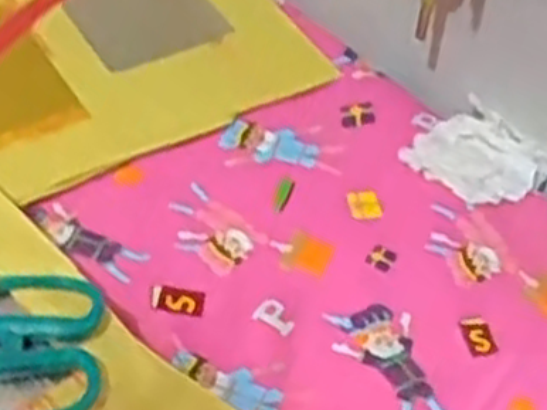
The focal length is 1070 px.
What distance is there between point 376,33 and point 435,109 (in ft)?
0.21

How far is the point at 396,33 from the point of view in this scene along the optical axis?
2.261 ft

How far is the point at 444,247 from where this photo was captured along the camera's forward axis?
1.974 ft

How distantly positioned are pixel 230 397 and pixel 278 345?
42 mm

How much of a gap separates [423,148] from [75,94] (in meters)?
0.22

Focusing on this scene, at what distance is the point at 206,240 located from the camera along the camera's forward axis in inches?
23.57

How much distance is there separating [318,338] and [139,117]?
195 mm

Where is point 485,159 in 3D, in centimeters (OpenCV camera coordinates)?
(12.5, -2.7, 64.1)

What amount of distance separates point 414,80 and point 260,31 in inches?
4.27

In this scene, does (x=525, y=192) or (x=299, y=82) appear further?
(x=299, y=82)

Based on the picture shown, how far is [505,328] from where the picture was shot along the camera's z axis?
0.57m

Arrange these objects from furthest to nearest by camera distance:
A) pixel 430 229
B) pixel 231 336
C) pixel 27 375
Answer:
pixel 430 229
pixel 231 336
pixel 27 375

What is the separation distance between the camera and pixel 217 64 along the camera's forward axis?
27.40 inches

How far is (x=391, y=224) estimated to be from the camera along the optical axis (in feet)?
2.01

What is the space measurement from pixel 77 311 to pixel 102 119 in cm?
18.5

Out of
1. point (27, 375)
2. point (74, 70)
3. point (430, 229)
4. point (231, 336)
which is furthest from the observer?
point (74, 70)

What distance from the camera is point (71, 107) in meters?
0.66

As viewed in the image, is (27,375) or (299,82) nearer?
(27,375)

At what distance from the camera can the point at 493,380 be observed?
1.779 feet

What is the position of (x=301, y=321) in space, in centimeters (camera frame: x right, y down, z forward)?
(1.5, 6.2, 56.7)

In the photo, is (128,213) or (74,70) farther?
(74,70)

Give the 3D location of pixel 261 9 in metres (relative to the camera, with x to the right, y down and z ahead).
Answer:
(-0.008, -0.132, 0.732)

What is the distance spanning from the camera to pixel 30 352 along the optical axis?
1.598 ft
